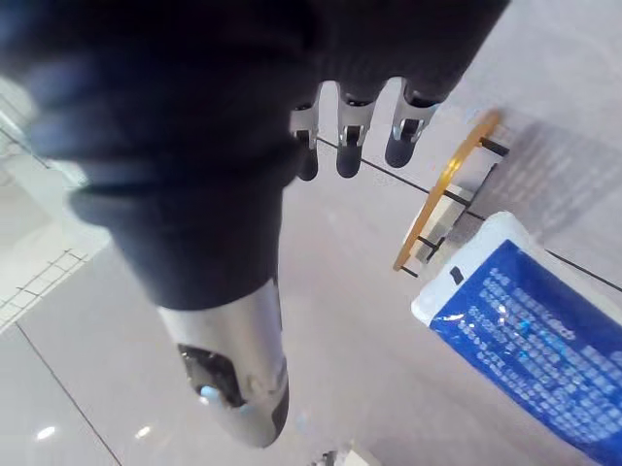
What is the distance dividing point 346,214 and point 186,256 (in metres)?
0.680

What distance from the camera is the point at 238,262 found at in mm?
66

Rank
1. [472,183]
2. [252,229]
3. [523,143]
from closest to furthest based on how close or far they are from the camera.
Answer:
[252,229], [523,143], [472,183]

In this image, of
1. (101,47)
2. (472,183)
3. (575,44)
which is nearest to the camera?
(101,47)

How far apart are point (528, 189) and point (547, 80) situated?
14.6 cm

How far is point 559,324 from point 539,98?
332mm

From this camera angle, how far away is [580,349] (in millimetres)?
105

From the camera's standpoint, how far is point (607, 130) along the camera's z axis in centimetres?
30.1

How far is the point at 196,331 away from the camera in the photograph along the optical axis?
7.2 cm

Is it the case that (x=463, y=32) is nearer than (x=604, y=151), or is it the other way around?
(x=463, y=32)

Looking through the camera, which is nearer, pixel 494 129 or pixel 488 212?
pixel 494 129

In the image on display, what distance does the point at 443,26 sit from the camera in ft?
0.230

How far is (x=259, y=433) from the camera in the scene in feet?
0.301

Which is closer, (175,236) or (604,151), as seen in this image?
(175,236)

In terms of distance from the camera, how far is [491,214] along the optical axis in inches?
18.38

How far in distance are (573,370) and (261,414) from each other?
0.372 feet

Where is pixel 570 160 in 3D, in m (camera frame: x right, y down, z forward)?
(0.315, -0.099, 0.344)

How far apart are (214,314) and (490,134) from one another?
43.9 centimetres

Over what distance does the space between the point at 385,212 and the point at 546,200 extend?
0.916 ft

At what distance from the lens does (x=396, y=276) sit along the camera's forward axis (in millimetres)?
778

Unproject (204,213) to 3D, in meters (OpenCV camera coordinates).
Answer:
(-0.019, -0.006, 0.058)

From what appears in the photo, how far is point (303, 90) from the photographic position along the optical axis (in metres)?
0.062

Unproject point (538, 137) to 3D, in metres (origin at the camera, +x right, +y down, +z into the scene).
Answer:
(0.281, -0.127, 0.349)
